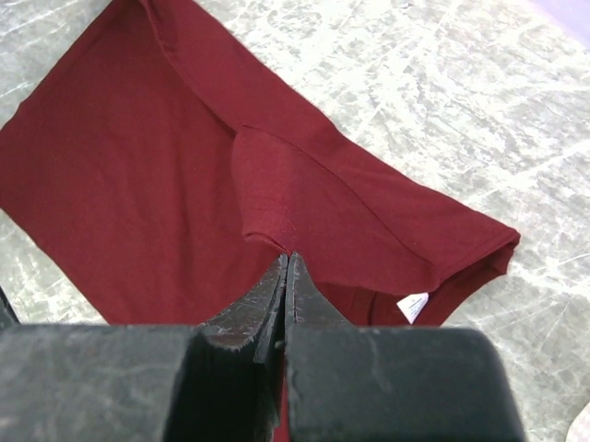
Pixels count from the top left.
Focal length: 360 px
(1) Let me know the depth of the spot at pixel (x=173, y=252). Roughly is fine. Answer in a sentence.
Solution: The z-distance from the camera to the spot at pixel (x=173, y=252) is 424 mm.
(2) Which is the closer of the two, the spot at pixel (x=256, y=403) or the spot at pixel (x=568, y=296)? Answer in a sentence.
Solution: Out of the spot at pixel (x=256, y=403) and the spot at pixel (x=568, y=296), closest to the camera is the spot at pixel (x=256, y=403).
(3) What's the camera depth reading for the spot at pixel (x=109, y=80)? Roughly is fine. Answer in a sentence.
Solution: The camera is separated from the spot at pixel (x=109, y=80) by 490 mm.
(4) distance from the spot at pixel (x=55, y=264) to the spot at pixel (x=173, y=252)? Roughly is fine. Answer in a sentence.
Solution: distance from the spot at pixel (x=55, y=264) to the spot at pixel (x=173, y=252) is roughly 165 mm
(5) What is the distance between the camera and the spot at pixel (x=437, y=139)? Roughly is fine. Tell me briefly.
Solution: The depth of the spot at pixel (x=437, y=139) is 396 mm.
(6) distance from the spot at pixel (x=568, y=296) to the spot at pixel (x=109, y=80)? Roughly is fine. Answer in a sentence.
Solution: The distance from the spot at pixel (x=568, y=296) to the spot at pixel (x=109, y=80) is 600 mm.
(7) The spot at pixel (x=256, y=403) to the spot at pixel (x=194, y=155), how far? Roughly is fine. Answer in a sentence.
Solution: The distance of the spot at pixel (x=256, y=403) from the spot at pixel (x=194, y=155) is about 416 mm.
